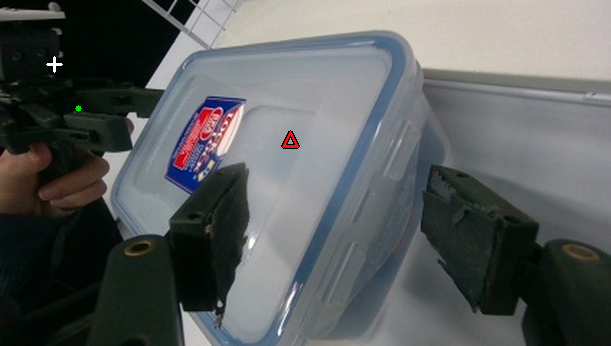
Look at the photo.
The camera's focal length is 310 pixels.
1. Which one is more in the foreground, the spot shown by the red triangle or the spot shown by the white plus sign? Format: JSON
{"result": "spot shown by the red triangle"}
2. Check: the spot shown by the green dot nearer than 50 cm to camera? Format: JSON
{"result": true}
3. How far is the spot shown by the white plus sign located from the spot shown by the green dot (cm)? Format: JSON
{"result_cm": 4.2}
